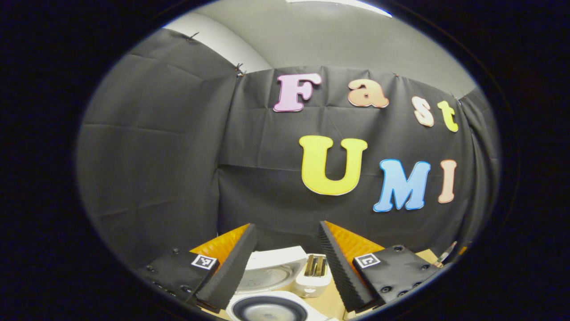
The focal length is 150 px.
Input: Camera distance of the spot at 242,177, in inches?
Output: 31.5 in
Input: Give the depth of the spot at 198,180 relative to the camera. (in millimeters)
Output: 650 mm
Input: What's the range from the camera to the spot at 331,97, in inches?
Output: 26.9 in
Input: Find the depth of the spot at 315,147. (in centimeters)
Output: 68.8 cm
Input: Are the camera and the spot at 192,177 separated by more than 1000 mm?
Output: No
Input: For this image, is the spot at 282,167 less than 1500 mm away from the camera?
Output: Yes
